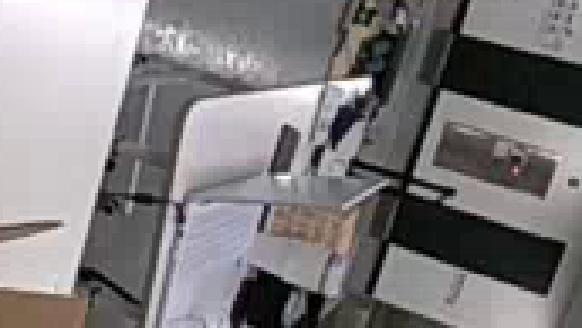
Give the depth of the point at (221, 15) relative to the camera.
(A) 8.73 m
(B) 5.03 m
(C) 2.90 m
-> (C)
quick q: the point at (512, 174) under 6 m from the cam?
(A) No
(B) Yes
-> (A)
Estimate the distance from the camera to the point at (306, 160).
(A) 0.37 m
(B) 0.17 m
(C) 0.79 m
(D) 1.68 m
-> (D)
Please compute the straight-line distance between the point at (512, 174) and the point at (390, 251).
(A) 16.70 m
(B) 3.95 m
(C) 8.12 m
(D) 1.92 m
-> (D)
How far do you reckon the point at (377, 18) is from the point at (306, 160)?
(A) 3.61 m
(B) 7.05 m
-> (A)
